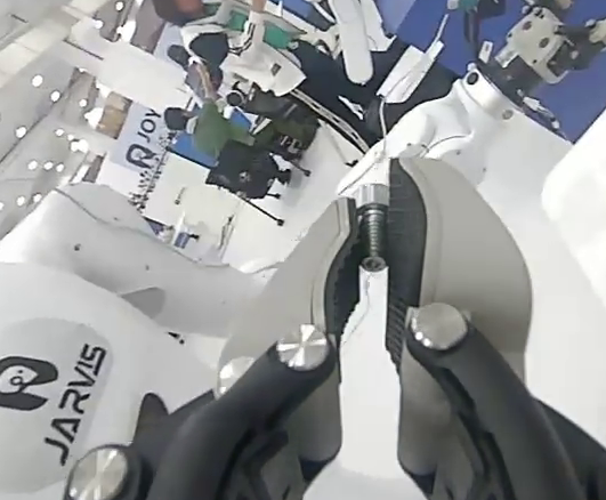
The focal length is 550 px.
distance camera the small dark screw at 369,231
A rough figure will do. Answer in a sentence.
The small dark screw at 369,231 sits 5 inches from the camera.
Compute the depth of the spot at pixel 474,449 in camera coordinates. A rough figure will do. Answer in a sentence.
The picture puts the spot at pixel 474,449 at a depth of 3 inches.
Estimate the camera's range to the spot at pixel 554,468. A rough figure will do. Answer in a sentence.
Measured from the camera, the spot at pixel 554,468 is 3 inches away.
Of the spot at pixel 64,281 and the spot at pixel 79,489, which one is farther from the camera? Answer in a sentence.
Of the spot at pixel 79,489 and the spot at pixel 64,281, the camera is farther from the spot at pixel 64,281.
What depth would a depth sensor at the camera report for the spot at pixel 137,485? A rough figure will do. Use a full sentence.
The camera's distance to the spot at pixel 137,485 comes out to 3 inches.
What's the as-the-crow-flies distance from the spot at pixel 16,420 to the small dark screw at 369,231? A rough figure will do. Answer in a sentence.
The distance separating the spot at pixel 16,420 and the small dark screw at 369,231 is roughly 9 inches.
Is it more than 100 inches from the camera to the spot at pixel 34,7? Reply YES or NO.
YES
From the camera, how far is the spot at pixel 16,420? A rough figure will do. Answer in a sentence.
The camera is separated from the spot at pixel 16,420 by 11 inches.
